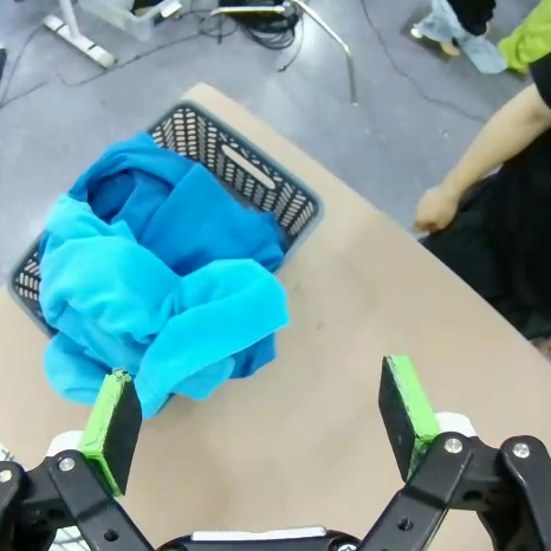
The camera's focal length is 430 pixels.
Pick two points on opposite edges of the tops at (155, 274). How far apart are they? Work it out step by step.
Actual size ≈ 23.1 cm
Endpoints: (40, 280), (277, 268)
Size in the image = √((277 - 40)² + (280 - 268)²) = 237 px
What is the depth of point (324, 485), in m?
0.519
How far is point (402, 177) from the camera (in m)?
1.603
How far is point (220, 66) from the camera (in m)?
1.622
